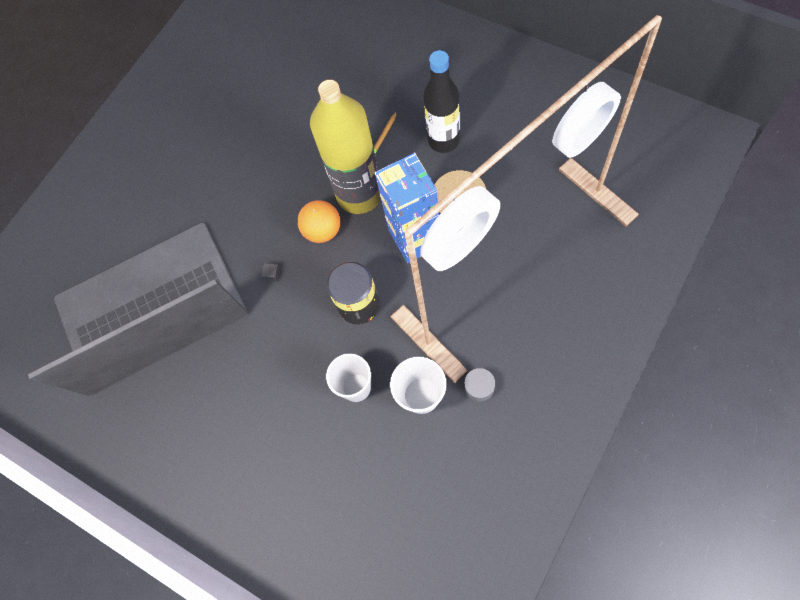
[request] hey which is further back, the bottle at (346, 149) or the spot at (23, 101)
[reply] The spot at (23, 101) lies farther out.
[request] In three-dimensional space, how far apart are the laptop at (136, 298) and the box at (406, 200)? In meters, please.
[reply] Estimated: 0.54 metres.
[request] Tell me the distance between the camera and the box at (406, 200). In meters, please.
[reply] Its depth is about 1.08 metres.
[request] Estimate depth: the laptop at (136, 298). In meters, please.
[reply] Approximately 1.28 metres.
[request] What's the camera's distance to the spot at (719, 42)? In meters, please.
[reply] The camera is 1.19 metres from the spot at (719, 42).
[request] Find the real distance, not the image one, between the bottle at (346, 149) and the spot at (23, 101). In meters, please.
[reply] Roughly 1.77 metres in a straight line.
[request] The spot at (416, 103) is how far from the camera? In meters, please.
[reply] That's 1.38 metres.
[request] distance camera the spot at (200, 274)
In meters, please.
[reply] Depth: 1.28 metres.
